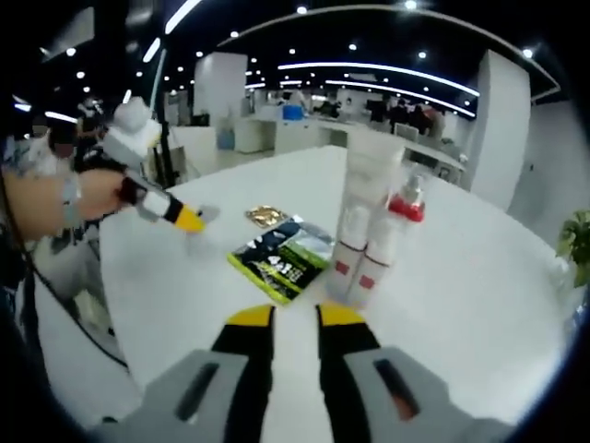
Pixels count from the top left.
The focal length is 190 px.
Does the upright tubes seen at (369, 231) lie beyond 0.3m of the camera? Reply YES or NO.
Answer:
NO
quick q: the surface at (137, 225) farther from cam than the surface at (201, 87)? Reply YES or NO.
Answer:
NO
The surface at (417, 304) vs the surface at (318, 239): is the first one nearer the camera? Reply YES or NO.
Answer:
YES
Tell me if the surface at (310, 142) is farther away than the surface at (227, 72). Reply YES or NO.
Answer:
NO
Report the point-to-point distance between the surface at (310, 142) and the upright tubes seen at (369, 231). Roughly is fine.
Answer:
roughly 2.8m
